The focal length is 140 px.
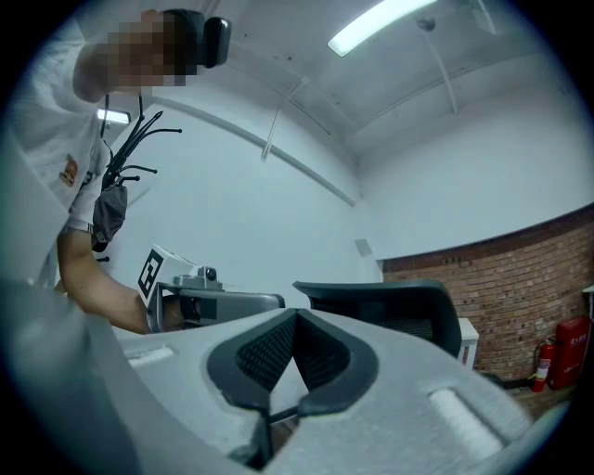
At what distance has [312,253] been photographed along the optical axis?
4.096ft

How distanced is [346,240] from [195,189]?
1.560 meters

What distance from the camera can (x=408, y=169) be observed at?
1.534m

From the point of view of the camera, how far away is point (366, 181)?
2.066m

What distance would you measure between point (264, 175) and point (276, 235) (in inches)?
20.61

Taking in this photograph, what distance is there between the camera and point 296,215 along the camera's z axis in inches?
48.62

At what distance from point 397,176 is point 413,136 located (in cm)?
78.4

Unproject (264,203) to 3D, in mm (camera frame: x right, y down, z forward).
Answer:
(-257, -259, 1068)

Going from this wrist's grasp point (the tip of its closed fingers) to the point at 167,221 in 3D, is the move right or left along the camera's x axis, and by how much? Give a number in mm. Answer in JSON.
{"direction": "left", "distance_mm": 754}

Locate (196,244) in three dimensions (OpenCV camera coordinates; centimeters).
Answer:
(-59.9, 4.6, 72.4)

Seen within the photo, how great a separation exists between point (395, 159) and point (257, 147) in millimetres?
1977

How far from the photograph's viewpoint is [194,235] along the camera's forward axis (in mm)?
728

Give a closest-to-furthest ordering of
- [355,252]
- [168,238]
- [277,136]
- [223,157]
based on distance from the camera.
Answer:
[168,238] < [223,157] < [277,136] < [355,252]

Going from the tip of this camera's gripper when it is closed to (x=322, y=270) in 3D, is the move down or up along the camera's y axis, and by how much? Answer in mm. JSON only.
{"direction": "down", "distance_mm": 264}

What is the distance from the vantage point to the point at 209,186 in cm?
83.2

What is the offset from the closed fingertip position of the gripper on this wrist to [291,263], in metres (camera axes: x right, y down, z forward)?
(-0.040, 0.163, 0.987)

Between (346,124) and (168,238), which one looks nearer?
(168,238)

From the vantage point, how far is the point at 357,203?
6.304 ft

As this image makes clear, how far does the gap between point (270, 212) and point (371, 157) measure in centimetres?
215.7

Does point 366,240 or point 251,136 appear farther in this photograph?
point 366,240

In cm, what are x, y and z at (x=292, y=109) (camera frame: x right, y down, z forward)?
(-6.8, -175.7, 153.6)

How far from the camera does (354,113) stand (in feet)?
5.346

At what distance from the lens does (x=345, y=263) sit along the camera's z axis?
152.5cm

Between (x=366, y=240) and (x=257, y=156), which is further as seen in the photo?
(x=366, y=240)

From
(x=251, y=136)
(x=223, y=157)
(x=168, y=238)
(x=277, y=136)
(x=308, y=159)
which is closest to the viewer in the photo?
(x=168, y=238)

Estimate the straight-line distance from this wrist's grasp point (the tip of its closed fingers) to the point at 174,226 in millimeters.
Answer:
912

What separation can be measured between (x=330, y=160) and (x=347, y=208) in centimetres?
69.5
